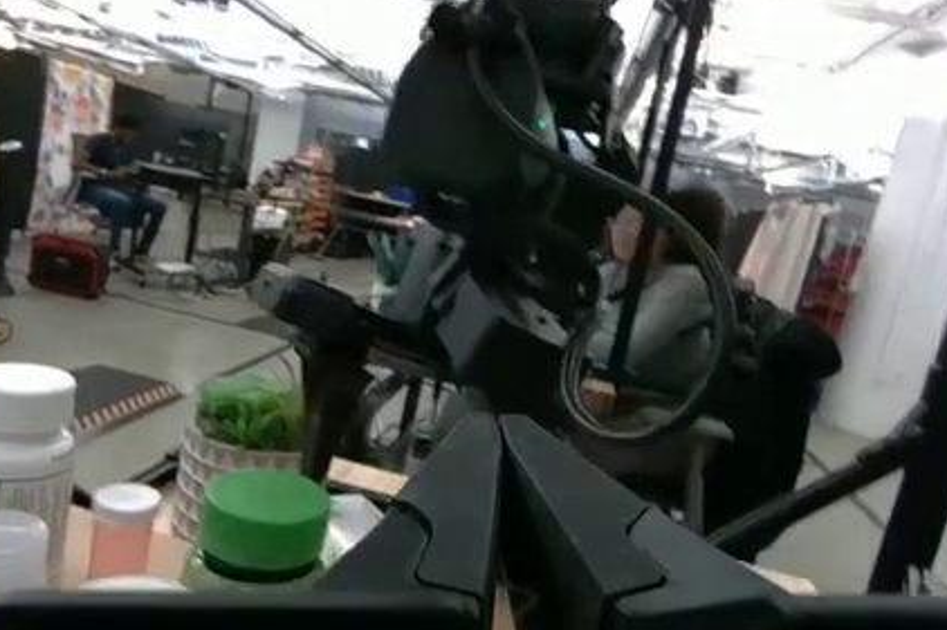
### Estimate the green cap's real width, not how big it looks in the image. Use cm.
4.0 cm

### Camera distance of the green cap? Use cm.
24.3 cm

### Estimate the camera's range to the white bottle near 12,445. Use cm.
30.5 cm

